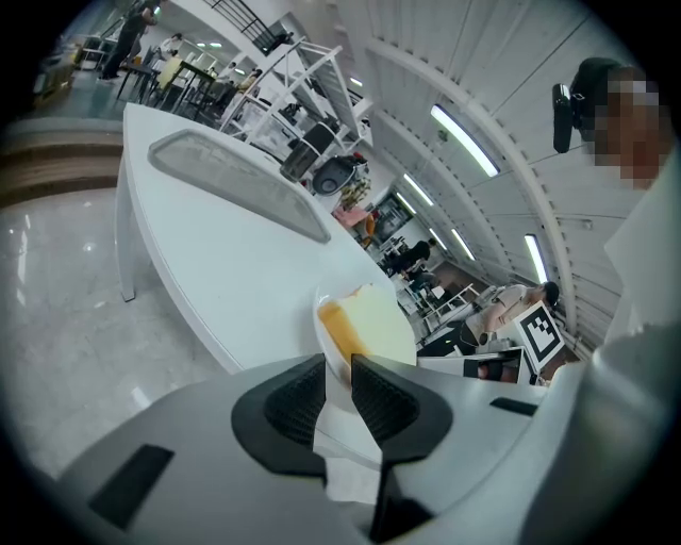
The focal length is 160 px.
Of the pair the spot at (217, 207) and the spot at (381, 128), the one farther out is the spot at (381, 128).
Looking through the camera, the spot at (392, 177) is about 4.04 metres away.
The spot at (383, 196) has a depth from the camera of 4.24 metres.
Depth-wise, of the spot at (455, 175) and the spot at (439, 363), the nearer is the spot at (439, 363).
